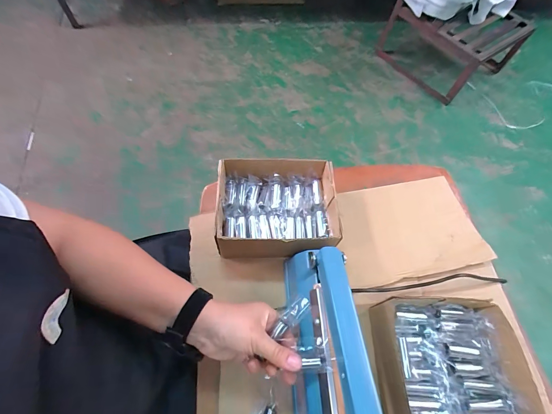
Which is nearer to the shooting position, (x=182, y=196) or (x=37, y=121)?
(x=182, y=196)

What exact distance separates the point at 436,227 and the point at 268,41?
1558mm

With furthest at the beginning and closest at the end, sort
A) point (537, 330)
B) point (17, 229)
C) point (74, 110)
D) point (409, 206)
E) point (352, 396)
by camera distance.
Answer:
point (74, 110)
point (537, 330)
point (409, 206)
point (352, 396)
point (17, 229)

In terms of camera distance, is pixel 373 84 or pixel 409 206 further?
pixel 373 84

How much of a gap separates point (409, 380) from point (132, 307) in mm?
365

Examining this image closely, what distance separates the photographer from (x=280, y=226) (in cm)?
46.0

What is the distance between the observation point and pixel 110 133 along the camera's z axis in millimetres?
1287

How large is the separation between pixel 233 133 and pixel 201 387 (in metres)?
1.129

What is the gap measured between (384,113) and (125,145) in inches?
49.60

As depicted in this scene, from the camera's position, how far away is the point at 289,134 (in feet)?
4.404

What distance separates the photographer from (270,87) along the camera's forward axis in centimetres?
148.0

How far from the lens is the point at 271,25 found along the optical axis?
5.547 ft

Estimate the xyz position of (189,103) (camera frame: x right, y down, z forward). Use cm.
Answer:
(-42.5, -50.7, 136.7)

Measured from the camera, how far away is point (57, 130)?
1.281 meters

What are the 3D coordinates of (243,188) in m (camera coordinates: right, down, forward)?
(-0.057, -0.033, 0.492)

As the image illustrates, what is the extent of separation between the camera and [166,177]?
115.9cm

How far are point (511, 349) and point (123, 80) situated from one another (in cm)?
178.0

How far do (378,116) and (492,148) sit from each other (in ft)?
1.845

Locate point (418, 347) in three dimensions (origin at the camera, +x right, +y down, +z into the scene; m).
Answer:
(0.201, 0.197, 0.392)

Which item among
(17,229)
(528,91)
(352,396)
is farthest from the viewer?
(528,91)

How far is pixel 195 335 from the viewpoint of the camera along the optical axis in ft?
1.024

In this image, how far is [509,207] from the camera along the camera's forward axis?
125.1 centimetres

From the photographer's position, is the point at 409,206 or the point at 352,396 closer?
the point at 352,396
